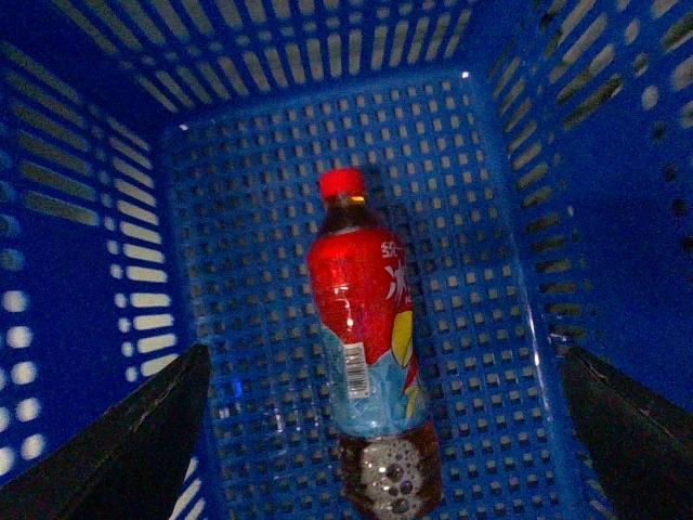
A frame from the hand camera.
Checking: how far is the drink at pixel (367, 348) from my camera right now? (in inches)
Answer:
10.4
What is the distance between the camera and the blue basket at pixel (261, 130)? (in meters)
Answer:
0.338
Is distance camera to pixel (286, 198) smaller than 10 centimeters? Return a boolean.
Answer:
False
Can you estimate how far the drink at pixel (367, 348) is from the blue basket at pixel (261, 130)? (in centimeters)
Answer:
19.1
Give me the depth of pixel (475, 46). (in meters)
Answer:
0.312
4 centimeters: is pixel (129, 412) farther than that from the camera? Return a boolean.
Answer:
True
